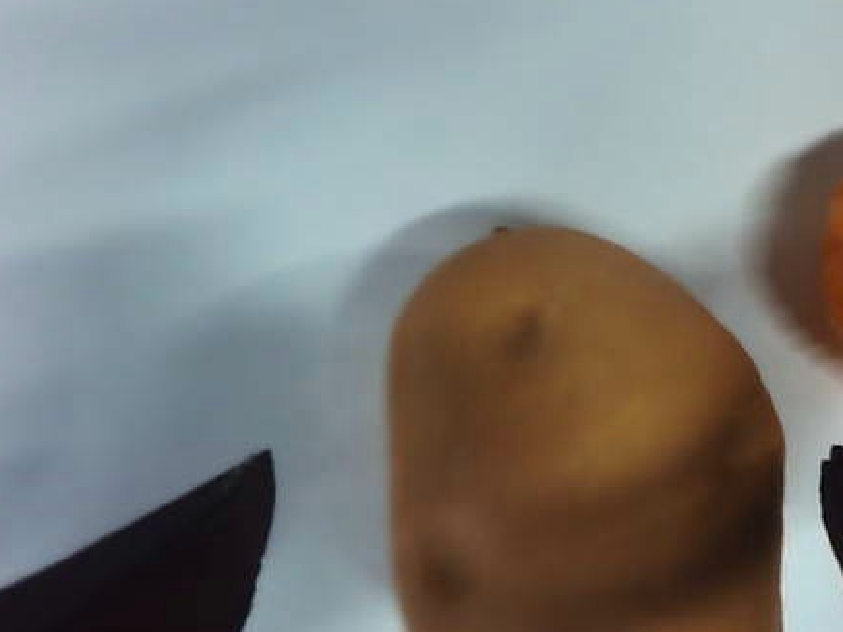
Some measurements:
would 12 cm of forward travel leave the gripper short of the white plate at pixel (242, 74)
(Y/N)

N.

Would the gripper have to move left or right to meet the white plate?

Left.

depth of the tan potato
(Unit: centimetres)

Approximately 12.5 cm.

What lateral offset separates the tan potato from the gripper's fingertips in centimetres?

Right by 0.5 cm.

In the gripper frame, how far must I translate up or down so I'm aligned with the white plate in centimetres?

Up by 5.2 cm.

